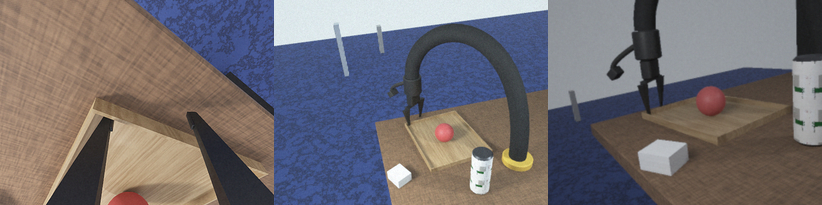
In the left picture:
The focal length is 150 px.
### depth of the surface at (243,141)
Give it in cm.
I'd say 16.6 cm.

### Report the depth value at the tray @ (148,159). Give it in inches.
Close to 6.9 in.

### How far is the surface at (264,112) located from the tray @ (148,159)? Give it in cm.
I'd say 12.4 cm.

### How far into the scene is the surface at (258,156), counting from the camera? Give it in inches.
Somewhere near 7.3 in.

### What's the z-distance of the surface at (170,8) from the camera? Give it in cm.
Approximately 72.8 cm.

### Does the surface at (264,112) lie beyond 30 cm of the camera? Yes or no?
No.

